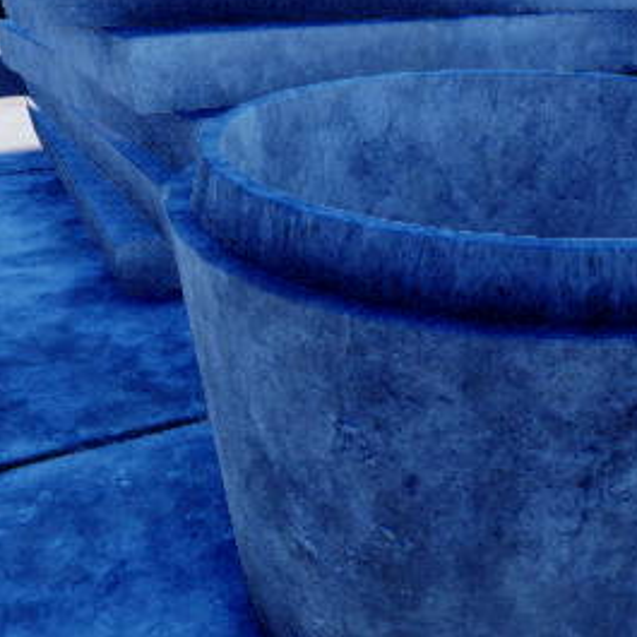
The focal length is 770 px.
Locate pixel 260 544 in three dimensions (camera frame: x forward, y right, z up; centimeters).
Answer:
(179, -13, -53)

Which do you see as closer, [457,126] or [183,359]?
[457,126]

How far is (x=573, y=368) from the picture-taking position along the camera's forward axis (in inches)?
45.4

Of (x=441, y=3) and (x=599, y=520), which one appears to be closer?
(x=599, y=520)

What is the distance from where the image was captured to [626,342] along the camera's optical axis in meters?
1.12

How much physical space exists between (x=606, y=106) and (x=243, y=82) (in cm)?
206

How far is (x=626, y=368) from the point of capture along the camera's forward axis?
1141mm

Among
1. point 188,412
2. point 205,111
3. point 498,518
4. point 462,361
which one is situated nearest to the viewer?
point 462,361

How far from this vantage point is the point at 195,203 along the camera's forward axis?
174cm

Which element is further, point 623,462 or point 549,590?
point 549,590

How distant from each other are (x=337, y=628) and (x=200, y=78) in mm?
2951

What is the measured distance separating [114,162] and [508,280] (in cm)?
402

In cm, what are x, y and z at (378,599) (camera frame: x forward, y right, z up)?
(152, 12, -58)

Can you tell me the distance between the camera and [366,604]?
155 centimetres

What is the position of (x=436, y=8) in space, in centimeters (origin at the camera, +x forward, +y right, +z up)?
(445, 67, 157)

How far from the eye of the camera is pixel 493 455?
126cm

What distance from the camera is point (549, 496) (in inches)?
49.6

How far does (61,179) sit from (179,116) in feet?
8.59

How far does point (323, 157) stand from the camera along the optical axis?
241 centimetres

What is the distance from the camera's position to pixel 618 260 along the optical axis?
1.16 meters

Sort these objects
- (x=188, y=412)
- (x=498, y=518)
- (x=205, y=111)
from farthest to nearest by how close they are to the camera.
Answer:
1. (x=205, y=111)
2. (x=188, y=412)
3. (x=498, y=518)

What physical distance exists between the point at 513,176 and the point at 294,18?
2059mm

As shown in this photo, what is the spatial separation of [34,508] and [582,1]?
3.94 m
